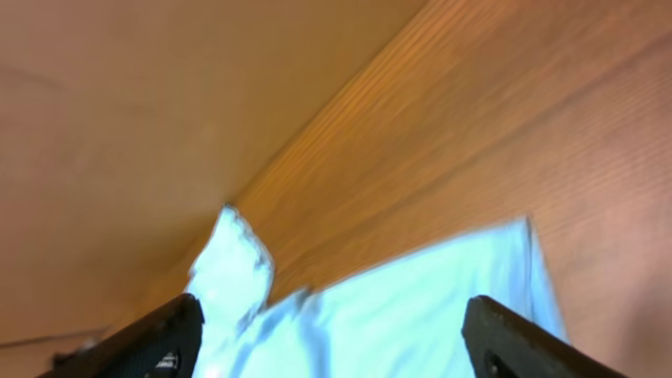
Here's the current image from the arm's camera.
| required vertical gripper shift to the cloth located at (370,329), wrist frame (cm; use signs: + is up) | -17.1 |
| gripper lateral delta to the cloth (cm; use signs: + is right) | +3.2 |
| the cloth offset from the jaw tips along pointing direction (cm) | 15.3 |
